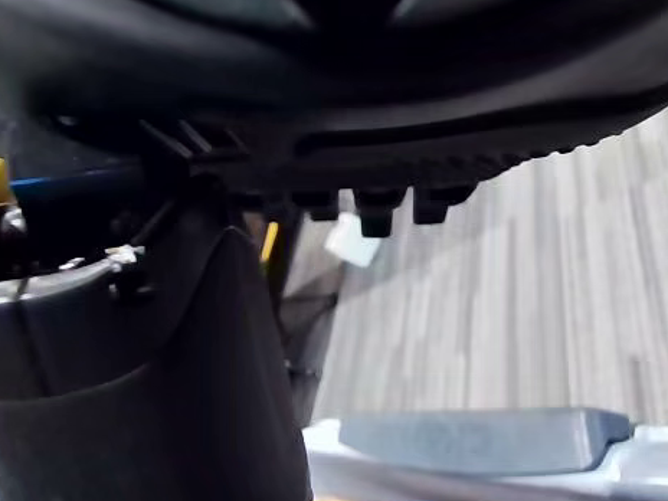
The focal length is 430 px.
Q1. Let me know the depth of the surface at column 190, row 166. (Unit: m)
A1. Approximately 0.061 metres.

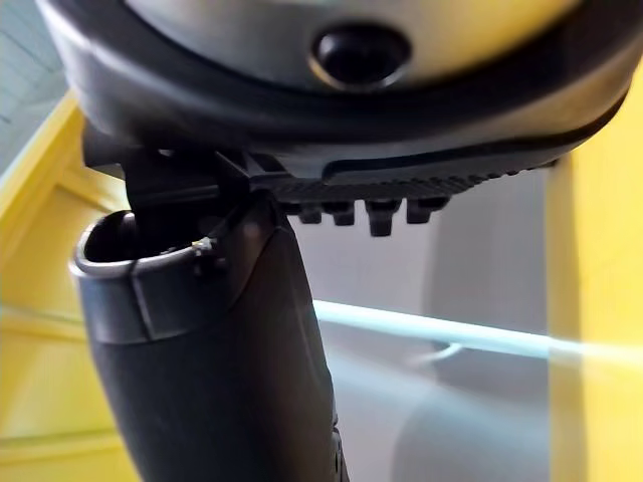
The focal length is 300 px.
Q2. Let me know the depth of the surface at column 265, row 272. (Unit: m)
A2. Approximately 0.063 metres.

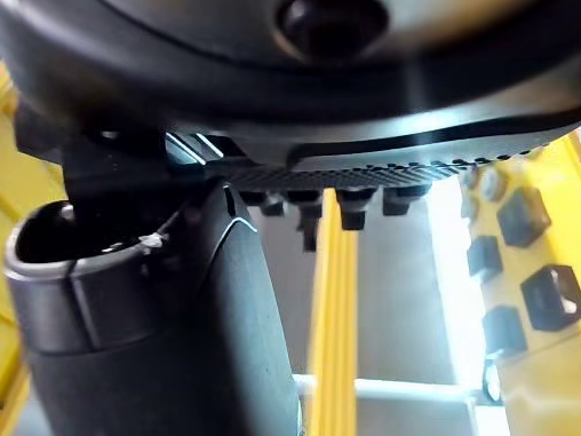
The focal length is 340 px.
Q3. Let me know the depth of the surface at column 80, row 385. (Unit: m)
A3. Approximately 0.051 metres.

